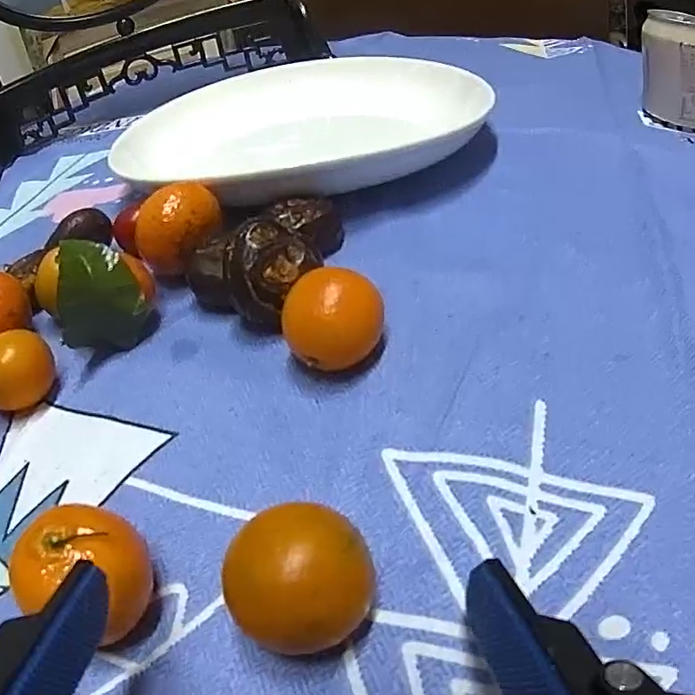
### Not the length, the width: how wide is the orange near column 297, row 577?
About 3.6 centimetres.

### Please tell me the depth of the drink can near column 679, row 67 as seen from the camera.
About 25.3 centimetres.

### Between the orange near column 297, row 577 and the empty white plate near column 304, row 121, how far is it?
About 35.8 centimetres.

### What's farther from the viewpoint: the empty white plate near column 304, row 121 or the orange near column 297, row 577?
The empty white plate.

